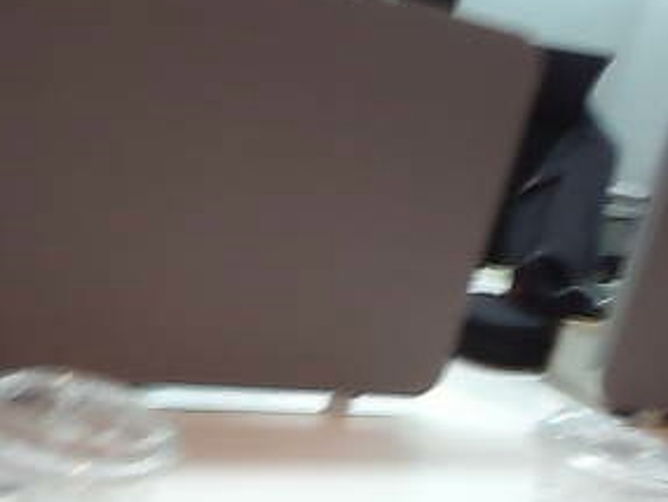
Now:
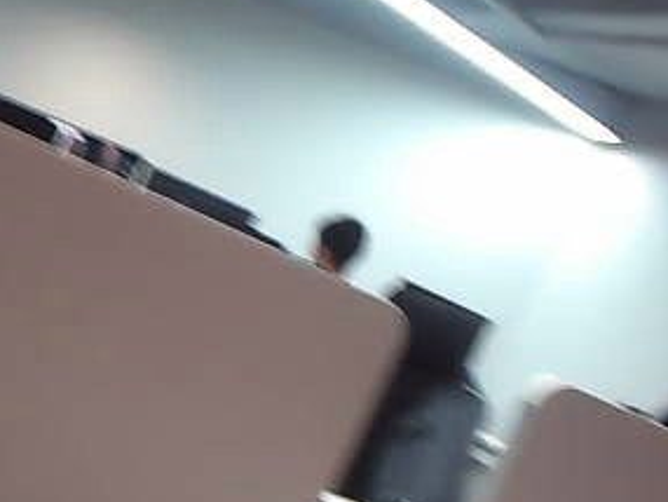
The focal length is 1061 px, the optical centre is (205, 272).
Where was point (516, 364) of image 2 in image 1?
[631, 102]
